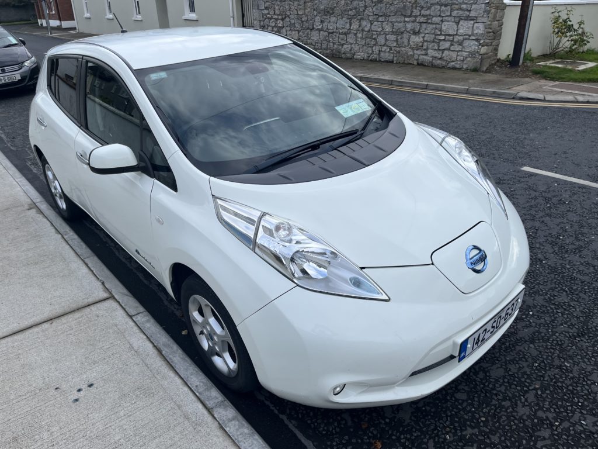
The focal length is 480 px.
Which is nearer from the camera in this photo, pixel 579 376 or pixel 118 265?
pixel 579 376

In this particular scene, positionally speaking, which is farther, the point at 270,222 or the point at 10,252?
the point at 10,252

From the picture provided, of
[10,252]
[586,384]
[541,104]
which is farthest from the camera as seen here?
[541,104]

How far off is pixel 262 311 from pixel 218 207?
58 centimetres

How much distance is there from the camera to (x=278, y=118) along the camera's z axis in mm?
2902

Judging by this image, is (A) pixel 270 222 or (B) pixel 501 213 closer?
(A) pixel 270 222

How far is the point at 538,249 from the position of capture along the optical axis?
380 centimetres

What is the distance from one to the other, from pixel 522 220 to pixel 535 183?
0.97 meters

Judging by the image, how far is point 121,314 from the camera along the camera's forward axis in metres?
3.25

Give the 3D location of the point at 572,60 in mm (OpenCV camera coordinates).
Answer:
(6693, -4016, 11859)

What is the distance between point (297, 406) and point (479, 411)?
36.4 inches

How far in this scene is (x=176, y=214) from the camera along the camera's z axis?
2510 mm

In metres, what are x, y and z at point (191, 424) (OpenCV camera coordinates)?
(-0.54, 0.99, 2.41)

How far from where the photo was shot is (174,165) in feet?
8.40

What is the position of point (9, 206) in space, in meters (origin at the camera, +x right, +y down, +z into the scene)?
(-2.97, -0.19, 4.95)

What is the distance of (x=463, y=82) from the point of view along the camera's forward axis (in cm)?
1018

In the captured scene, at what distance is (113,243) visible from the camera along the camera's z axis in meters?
4.30

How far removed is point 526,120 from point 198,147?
628 cm

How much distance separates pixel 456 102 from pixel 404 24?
4428mm

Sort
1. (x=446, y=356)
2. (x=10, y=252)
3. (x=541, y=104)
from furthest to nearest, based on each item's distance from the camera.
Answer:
(x=541, y=104) → (x=10, y=252) → (x=446, y=356)

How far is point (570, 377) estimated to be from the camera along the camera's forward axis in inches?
103

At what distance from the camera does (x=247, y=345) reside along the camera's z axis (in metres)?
2.19

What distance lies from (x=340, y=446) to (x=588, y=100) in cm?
842
